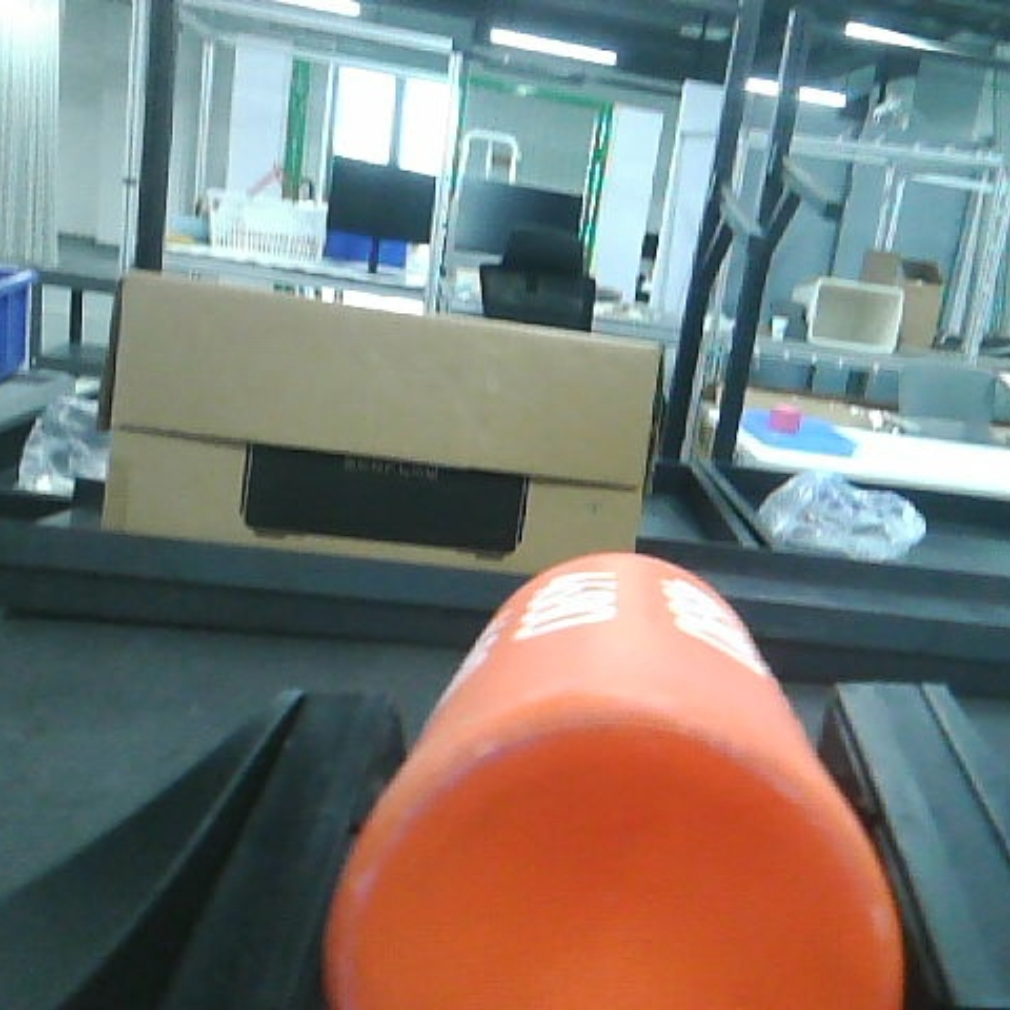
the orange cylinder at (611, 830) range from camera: 8 cm.
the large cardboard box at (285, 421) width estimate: 21 cm.
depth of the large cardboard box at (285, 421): 87 cm.
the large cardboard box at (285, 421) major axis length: 45 cm.
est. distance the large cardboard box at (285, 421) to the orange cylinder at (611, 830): 83 cm.
